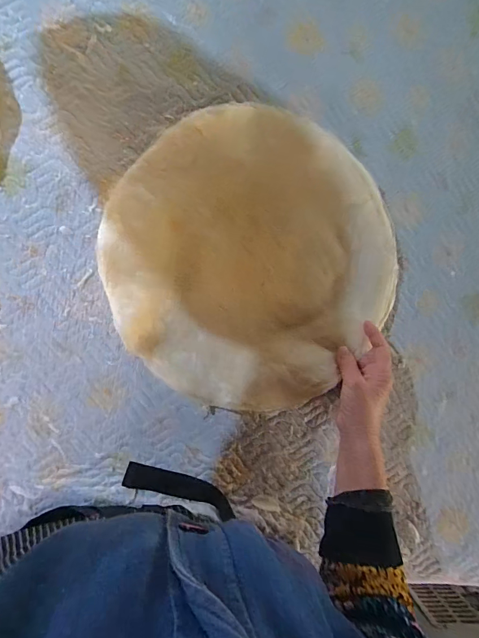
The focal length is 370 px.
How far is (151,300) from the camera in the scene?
449 millimetres

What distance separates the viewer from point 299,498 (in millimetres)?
498

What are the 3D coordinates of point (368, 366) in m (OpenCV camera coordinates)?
(0.161, 0.059, 0.463)

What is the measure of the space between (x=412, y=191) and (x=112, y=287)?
1.375 feet

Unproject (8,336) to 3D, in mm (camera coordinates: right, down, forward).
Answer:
(-284, 21, 454)

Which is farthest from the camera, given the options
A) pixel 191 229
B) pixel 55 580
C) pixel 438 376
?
pixel 438 376

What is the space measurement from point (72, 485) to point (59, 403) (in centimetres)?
10.5

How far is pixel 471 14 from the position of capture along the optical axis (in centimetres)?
51.9

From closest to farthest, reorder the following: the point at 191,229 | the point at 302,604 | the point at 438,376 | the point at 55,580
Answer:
1. the point at 55,580
2. the point at 302,604
3. the point at 191,229
4. the point at 438,376

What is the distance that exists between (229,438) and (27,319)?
0.970 feet

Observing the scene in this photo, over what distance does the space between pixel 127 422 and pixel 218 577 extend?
0.885 feet

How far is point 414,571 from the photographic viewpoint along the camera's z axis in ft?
1.68

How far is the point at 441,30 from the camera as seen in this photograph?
513 millimetres

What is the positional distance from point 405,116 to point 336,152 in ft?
0.43

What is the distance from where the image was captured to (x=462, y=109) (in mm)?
508

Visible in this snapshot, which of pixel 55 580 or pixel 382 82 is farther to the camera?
pixel 382 82

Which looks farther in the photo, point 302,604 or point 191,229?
point 191,229

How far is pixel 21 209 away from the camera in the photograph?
17.77 inches

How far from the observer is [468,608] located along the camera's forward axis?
109.0cm

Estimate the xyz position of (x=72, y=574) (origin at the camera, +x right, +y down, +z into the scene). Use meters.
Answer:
(-0.101, 0.155, 0.224)

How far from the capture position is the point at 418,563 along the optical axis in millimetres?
510

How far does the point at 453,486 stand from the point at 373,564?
205 mm
